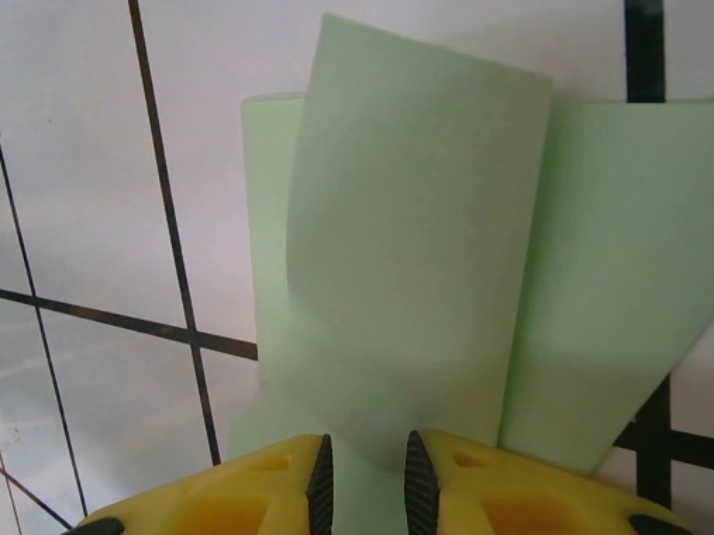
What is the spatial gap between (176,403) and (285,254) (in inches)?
2.64

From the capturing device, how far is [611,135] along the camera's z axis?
0.063m

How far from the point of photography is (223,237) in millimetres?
116

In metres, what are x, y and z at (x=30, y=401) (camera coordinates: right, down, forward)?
(-0.134, 0.055, 0.229)

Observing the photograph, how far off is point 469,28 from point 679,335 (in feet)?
0.150

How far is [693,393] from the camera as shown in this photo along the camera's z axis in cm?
6.4

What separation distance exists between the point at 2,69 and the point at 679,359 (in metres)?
0.196

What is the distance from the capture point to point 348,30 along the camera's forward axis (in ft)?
0.267

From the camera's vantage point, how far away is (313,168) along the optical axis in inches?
3.64

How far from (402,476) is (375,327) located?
0.090 feet

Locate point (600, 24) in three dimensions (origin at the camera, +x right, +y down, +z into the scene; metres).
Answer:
(0.027, -0.027, 0.061)

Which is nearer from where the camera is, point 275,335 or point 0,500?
point 275,335

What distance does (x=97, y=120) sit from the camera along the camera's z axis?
139 millimetres

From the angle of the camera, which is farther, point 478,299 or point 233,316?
point 233,316

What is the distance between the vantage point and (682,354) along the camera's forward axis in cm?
6.4

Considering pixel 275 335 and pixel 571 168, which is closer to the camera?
pixel 571 168

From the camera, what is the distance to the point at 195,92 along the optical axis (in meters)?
0.111

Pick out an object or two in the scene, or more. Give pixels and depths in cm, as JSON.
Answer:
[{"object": "thin pale mint-green paper sheet", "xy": [404, 265], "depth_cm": 8.5}]
